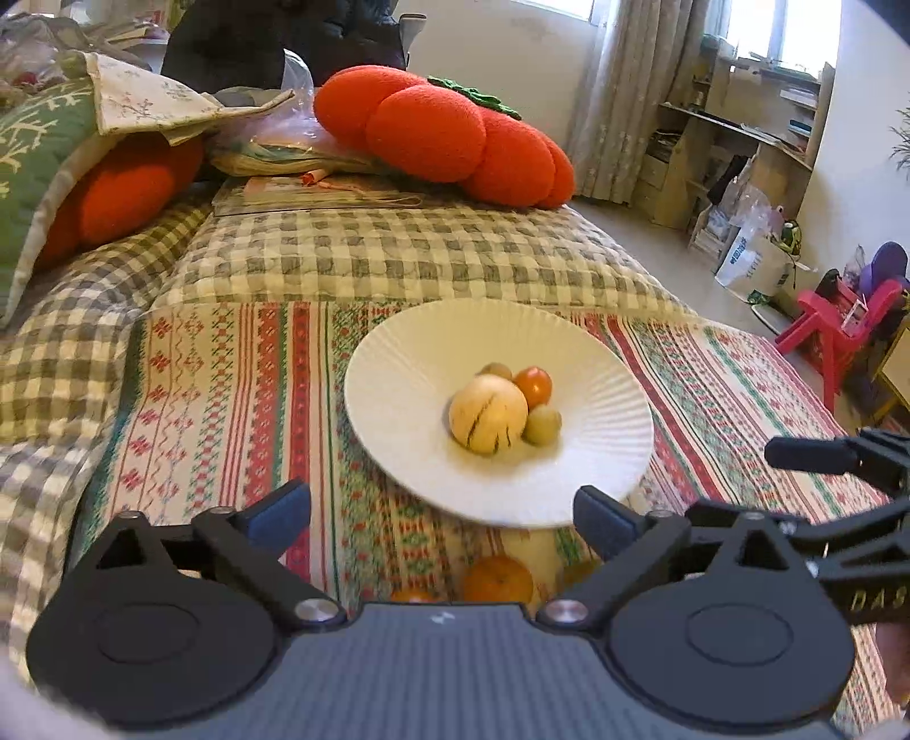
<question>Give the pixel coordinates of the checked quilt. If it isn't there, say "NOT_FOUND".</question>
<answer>(398, 257)</answer>
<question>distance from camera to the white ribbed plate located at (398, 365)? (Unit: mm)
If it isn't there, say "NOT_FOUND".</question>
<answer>307</answer>
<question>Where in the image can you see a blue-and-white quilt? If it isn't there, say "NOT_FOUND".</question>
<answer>NOT_FOUND</answer>
